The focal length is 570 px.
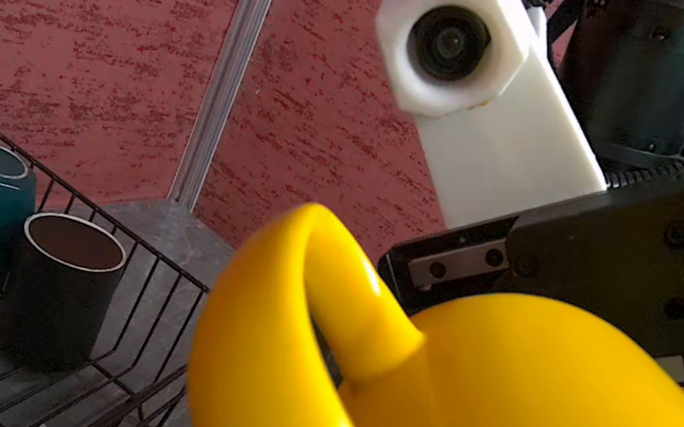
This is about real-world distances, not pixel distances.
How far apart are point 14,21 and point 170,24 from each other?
8.78 inches

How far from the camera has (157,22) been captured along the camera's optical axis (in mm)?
770

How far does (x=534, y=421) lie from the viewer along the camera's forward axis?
6.7 centimetres

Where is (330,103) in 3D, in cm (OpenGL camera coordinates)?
(-1.9, 14.3, -87.6)

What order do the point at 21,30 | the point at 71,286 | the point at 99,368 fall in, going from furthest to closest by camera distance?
the point at 21,30 → the point at 99,368 → the point at 71,286

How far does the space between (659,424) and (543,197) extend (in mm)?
127

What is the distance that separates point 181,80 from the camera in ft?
2.828

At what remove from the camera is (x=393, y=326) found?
8.1 centimetres

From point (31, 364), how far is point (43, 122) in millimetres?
336

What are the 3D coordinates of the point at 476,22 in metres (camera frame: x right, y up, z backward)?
(0.033, 0.043, -0.156)

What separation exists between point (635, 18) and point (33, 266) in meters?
0.407

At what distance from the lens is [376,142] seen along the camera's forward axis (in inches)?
33.46

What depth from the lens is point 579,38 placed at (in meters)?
0.246

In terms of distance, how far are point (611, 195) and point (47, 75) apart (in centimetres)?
65.7

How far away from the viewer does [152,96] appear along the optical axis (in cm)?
82.7

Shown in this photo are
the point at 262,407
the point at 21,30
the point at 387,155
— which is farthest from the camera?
the point at 387,155

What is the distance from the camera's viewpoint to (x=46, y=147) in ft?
2.323

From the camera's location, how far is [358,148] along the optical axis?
86.1cm

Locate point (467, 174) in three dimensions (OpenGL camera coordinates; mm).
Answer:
(39, 10, -190)

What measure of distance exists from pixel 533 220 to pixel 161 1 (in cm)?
69.8

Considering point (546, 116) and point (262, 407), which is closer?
point (262, 407)

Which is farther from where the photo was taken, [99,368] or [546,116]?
[99,368]

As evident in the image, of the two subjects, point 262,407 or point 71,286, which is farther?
point 71,286
